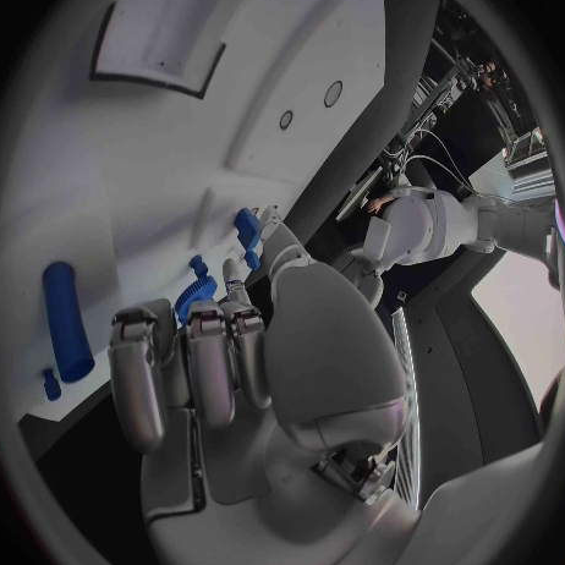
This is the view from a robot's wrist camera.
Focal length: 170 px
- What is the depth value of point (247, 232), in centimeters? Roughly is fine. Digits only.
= 14
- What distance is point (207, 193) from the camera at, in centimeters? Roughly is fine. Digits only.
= 10
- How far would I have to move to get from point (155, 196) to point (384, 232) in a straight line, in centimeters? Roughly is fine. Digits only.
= 23
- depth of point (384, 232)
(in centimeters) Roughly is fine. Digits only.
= 19
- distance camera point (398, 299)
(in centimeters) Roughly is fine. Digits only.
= 261
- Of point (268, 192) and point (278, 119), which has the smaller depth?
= point (278, 119)
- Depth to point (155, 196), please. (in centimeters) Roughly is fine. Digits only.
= 7
